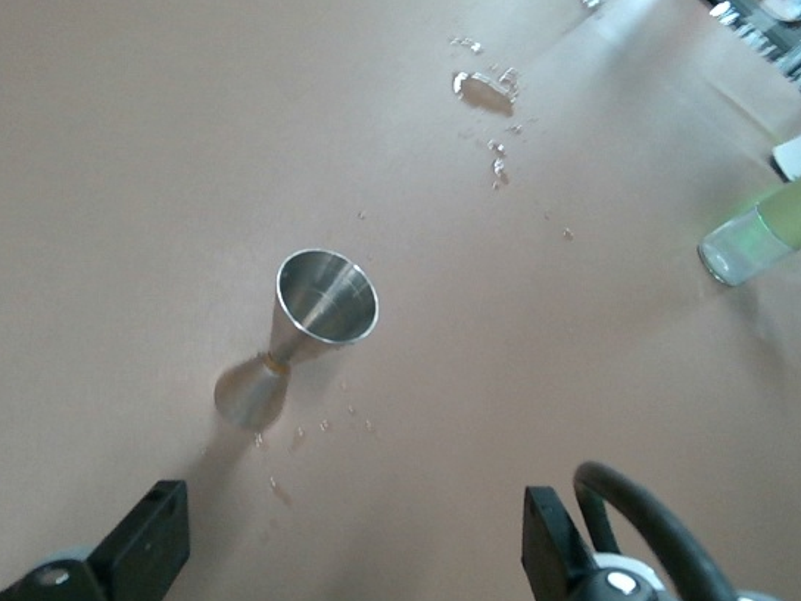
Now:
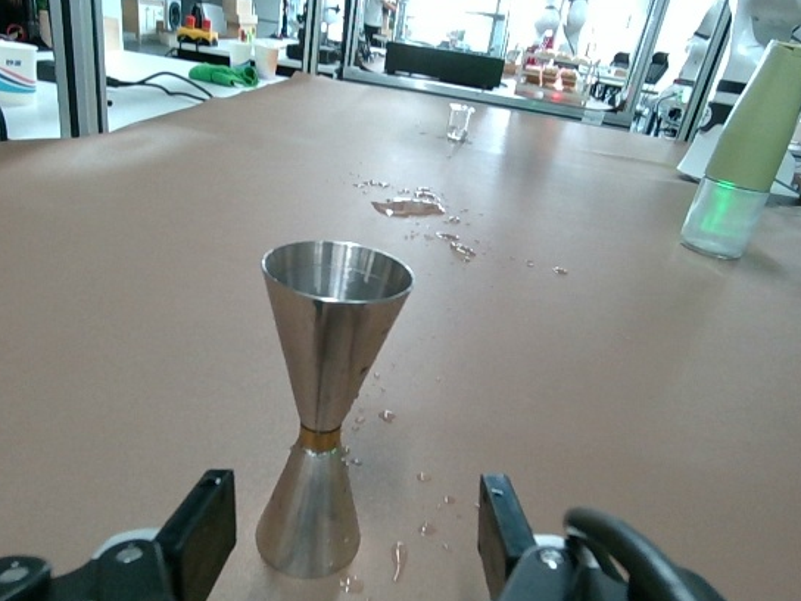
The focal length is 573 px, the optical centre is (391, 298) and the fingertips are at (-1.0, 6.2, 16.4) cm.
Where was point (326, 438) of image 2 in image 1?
[281, 368]
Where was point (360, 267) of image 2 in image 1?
[340, 302]
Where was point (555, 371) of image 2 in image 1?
[492, 338]
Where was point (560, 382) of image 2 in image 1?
[488, 349]
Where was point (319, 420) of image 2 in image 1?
[282, 359]
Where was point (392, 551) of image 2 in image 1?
[296, 431]
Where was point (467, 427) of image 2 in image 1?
[396, 360]
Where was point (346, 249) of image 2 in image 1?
[344, 278]
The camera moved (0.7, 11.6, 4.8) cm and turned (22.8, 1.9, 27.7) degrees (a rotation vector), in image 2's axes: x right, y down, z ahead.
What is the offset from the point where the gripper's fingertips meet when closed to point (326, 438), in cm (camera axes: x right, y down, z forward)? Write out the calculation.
Same point in image 1: (281, 368)
Lens distortion: small
Corrected for the turn = (281, 368) rotated by (-22.8, -1.9, -27.7) degrees = (356, 677)
Disparity in y = 677 - 438 = 239 px
Pixels from centre = 677 - 298 = 379 px
Depth = (focal length * move down - pixels from centre * move ahead) / disparity = (573 * 11.6 - 379 * 4.8) / 239 = (6646.8 - 1819.2) / 239 = 4827.6 / 239 = 20.2 cm
Right of the camera = (x - centre x) * depth / focal length = (326 - 391) * 20.2 / 573 = -2.3 cm
Down from the camera = (y - centre y) * depth / focal length = (438 - 298) * 20.2 / 573 = 4.9 cm
From the fingertips = (right, down, depth) - fingertips = (-2.3, 4.9, 20.2) - (-1.0, 6.2, 16.4) = (-1.3, -1.3, 3.8) cm
Between the fingers? no
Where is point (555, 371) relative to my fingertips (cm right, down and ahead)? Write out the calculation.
Same point in image 1: (492, 338)
Lens distortion: small
Corrected for the turn = (492, 338) rotated by (-22.8, -1.9, -27.7) degrees = (547, 521)
Disparity in y = 521 - 371 = 150 px
Pixels from centre = 521 - 298 = 223 px
Depth = (focal length * move down - pixels from centre * move ahead) / disparity = (573 * 11.6 - 223 * 4.8) / 150 = (6646.8 - 1070.4) / 150 = 5576.4 / 150 = 37.2 cm
Right of the camera = (x - centre x) * depth / focal length = (555 - 391) * 37.2 / 573 = 10.6 cm
Down from the camera = (y - centre y) * depth / focal length = (371 - 298) * 37.2 / 573 = 4.7 cm
From the fingertips = (right, down, depth) - fingertips = (10.6, 4.7, 37.2) - (-1.0, 6.2, 16.4) = (11.6, -1.5, 20.8) cm
Between the fingers? no
